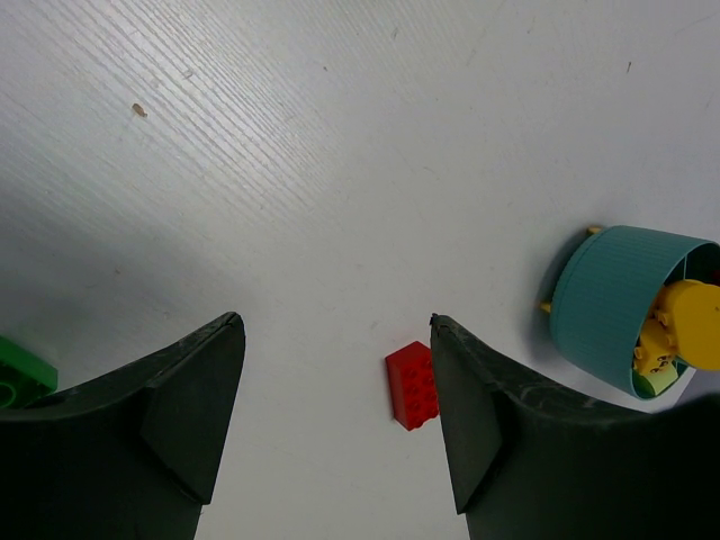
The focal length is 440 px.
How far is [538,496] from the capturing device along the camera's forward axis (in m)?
0.067

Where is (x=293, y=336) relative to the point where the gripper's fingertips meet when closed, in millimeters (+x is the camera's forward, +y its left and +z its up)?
(138, 33, -24)

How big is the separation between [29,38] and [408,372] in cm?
28.5

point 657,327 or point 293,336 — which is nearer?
point 293,336

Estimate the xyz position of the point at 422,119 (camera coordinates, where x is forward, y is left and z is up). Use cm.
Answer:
(29.1, -4.7, 10.2)

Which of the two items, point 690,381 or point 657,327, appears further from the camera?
point 690,381

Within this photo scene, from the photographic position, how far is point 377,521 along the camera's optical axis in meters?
0.391

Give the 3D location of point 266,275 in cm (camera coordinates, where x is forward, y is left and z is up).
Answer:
(26.4, 5.1, -0.1)

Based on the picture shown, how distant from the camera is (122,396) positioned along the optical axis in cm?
7.8

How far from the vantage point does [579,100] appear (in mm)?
369

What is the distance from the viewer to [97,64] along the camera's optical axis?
7.57 inches

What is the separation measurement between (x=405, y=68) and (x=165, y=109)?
0.479 ft

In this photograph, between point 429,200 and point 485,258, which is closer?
point 429,200

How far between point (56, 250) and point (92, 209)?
0.025 m

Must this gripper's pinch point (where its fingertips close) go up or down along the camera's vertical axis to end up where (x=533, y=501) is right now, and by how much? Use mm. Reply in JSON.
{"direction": "down", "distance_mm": 19}

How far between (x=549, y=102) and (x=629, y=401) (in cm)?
47.2

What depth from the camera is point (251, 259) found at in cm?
25.6

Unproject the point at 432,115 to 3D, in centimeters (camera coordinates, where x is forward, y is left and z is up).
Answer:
(29.4, -5.4, 10.6)

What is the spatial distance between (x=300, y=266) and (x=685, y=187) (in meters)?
0.498

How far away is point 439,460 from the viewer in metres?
0.413

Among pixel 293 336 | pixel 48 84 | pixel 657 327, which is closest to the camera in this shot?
pixel 48 84

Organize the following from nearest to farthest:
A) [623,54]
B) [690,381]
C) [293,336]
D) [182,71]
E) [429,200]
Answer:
[182,71]
[293,336]
[429,200]
[623,54]
[690,381]

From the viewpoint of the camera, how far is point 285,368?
29.1cm

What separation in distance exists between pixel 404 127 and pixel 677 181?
0.403 m

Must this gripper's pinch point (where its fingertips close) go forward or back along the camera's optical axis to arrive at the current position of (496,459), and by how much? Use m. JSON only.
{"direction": "back", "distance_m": 0.069}

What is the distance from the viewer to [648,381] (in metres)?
0.393

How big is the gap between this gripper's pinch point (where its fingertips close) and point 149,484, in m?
0.079
